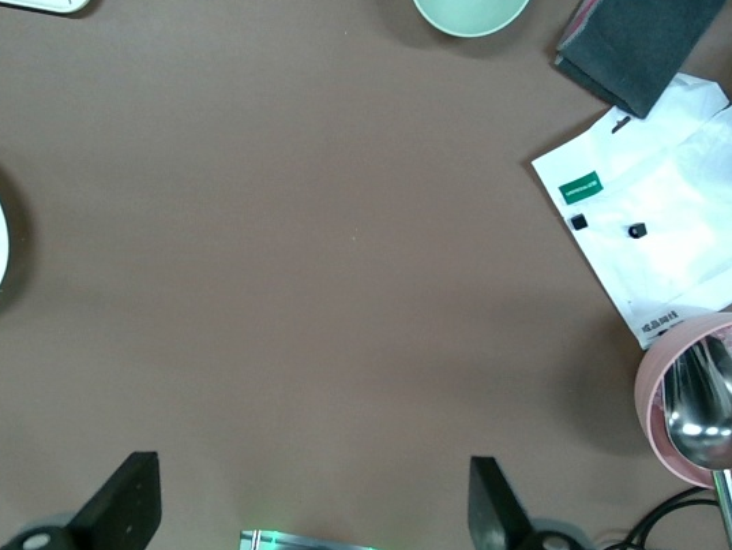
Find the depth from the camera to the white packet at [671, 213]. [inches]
22.9 inches.
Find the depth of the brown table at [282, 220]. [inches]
23.1 inches.
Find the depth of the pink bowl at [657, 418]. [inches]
23.3 inches.
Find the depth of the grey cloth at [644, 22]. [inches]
20.6 inches.
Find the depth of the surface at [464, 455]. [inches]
26.3 inches.
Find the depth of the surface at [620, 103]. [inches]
21.4 inches.
